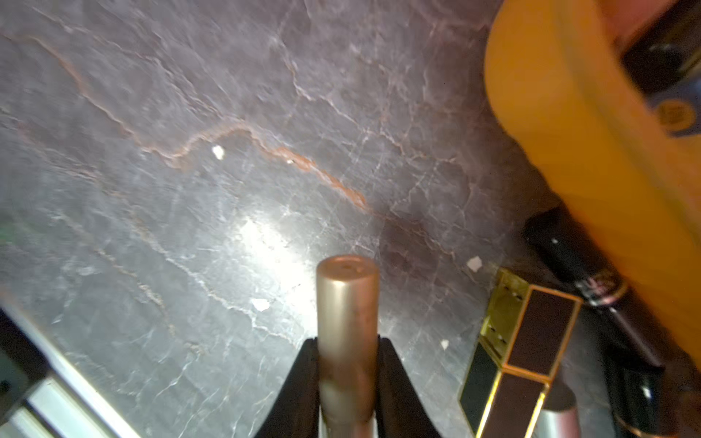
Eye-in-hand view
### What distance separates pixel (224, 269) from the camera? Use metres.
~0.136 m

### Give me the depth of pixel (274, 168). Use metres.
~0.128 m

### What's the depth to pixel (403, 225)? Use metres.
~0.126 m

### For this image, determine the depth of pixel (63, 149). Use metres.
~0.135 m

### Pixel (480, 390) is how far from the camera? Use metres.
~0.116 m

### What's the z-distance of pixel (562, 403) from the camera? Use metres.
~0.111 m

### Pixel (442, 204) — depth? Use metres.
~0.124 m

